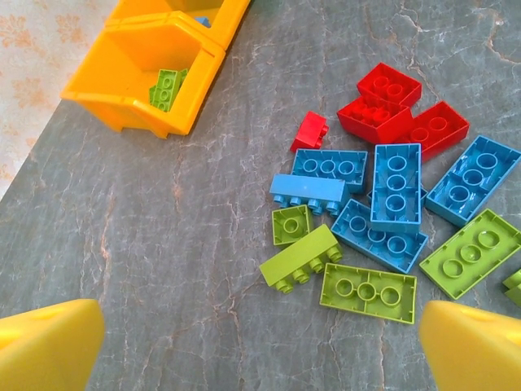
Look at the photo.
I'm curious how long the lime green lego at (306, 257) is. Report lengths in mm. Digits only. 63
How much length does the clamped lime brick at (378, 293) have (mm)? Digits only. 64
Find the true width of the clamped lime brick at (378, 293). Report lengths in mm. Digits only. 32
